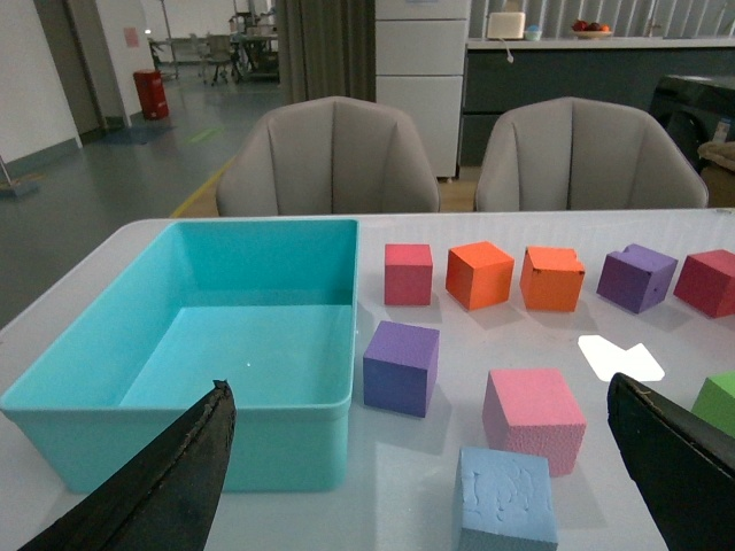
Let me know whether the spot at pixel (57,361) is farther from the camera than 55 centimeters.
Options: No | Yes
No
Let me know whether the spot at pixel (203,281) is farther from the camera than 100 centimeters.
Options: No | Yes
No
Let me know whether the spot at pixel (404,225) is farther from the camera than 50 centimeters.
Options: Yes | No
Yes
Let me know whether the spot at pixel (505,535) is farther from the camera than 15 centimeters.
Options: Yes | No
Yes
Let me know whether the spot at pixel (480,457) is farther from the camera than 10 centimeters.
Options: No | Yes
Yes
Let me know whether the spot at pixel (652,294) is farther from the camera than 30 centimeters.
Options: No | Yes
Yes
